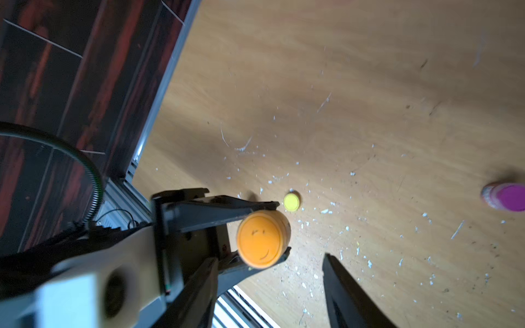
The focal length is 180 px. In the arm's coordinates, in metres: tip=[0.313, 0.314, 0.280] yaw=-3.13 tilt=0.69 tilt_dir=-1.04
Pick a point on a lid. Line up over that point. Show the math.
Lid: pixel (263, 239)
Spot straight below the gripper: (279, 253)
Offset right in the picture ≈ -0.011 m
Offset up in the picture ≈ 0.008 m
Picture right, in the arm's axes = (cos(yaw), sin(yaw)) = (cos(-3.13), sin(-3.13)) = (-1.000, -0.012)
Picture up, in the arm's axes = (-sin(yaw), cos(yaw)) = (0.012, -1.000)
Move = offset right · picture right + offset up · picture up = -0.011 · (-1.000, -0.012) + 0.008 · (0.012, -1.000) = (0.011, -0.008) m
New position = tip + move = (0.313, 0.314) + (0.011, -0.008) = (0.324, 0.306) m
Length of the move = √(0.011² + (-0.008)²) = 0.014 m
Lined up already (within 0.02 m)? 0.014 < 0.02, so yes
